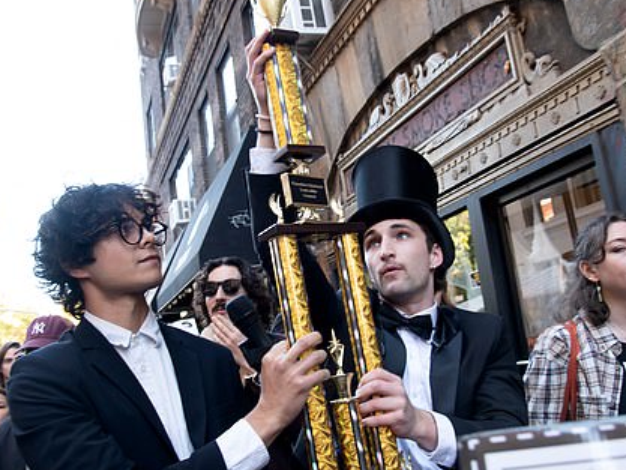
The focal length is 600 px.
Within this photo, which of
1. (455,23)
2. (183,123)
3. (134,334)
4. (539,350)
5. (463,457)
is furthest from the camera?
(183,123)

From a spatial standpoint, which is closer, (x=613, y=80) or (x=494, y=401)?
(x=494, y=401)

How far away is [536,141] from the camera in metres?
4.91

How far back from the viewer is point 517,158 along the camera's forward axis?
513cm

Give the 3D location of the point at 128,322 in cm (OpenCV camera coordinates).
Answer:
(-58, 27, 184)

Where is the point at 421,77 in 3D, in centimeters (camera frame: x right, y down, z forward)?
(111, -163, 623)

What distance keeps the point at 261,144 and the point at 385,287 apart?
0.70 m

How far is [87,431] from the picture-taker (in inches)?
57.8

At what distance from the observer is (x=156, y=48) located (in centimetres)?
1974

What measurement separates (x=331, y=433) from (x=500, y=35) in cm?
455

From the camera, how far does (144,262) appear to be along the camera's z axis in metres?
1.86

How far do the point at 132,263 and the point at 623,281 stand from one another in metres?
2.10

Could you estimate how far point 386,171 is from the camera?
235cm

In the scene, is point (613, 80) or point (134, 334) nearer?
point (134, 334)

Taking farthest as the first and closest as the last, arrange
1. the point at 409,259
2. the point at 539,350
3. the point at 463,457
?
1. the point at 539,350
2. the point at 409,259
3. the point at 463,457

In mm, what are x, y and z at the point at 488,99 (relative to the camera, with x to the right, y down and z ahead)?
(1544, -1189, 5317)

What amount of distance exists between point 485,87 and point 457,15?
74cm

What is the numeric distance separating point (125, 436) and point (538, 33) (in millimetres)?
4637

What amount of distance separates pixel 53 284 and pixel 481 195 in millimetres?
4359

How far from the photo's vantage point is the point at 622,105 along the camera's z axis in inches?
159

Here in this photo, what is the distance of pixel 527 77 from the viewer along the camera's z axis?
491 cm

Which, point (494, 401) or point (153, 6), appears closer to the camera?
point (494, 401)

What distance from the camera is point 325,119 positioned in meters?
7.94
